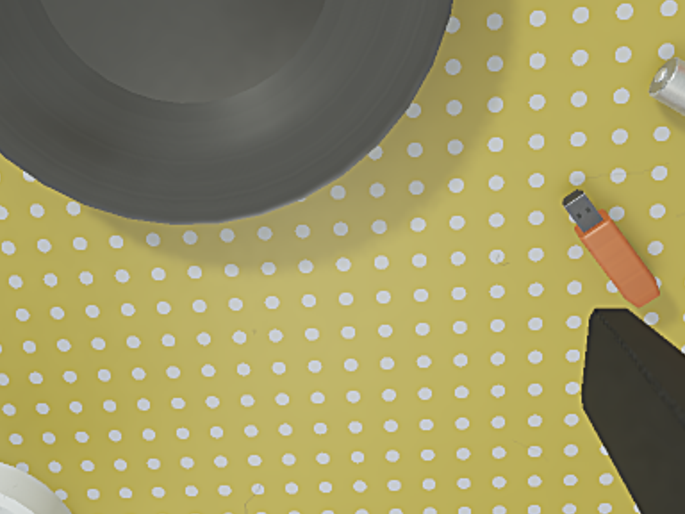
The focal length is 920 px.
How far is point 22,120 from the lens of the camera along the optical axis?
0.989ft

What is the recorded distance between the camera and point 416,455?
365mm

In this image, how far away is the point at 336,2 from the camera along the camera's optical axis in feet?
0.968

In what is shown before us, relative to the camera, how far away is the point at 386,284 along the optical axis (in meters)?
0.338

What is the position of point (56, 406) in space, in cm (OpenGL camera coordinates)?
(-11.4, -5.9, -36.1)

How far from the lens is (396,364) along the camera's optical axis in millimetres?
350

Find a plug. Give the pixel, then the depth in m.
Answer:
(610,250), 0.316 m

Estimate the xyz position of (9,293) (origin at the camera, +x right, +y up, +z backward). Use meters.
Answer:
(-0.127, -0.014, -0.343)

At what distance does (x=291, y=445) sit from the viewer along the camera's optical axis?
0.365 m

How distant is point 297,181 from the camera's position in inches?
11.96

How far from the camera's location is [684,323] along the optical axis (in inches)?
13.39
